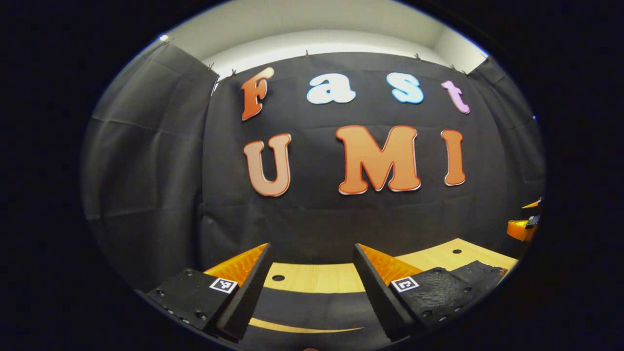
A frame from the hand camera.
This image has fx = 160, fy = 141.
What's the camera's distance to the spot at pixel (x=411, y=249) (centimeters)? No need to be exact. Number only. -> 59
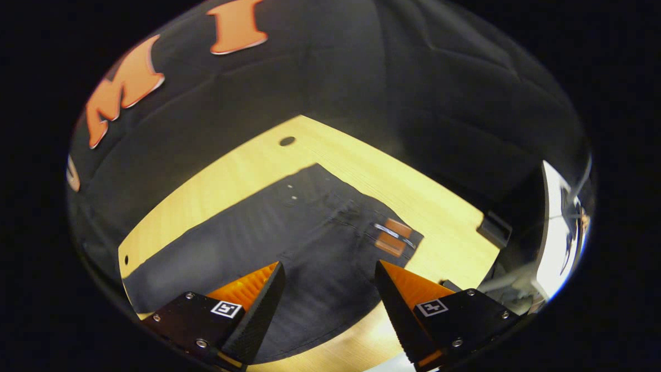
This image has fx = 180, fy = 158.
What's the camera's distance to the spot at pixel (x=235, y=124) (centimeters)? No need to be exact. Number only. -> 48
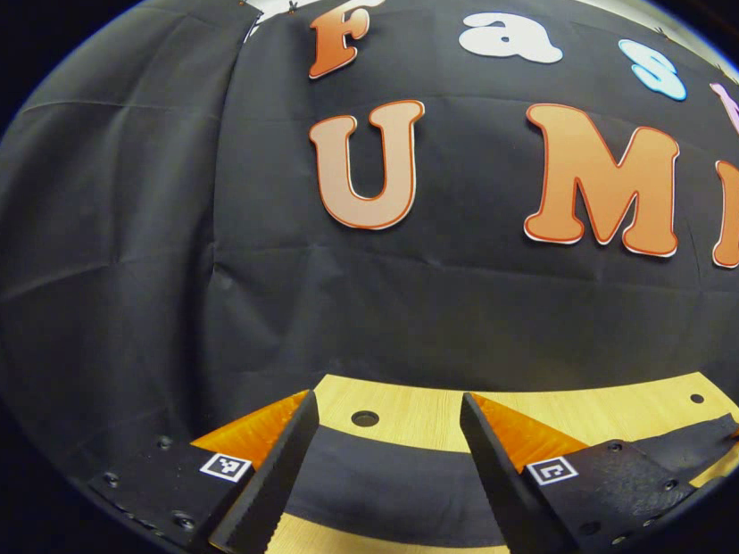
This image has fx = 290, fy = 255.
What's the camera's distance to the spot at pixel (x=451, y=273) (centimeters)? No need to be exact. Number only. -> 58
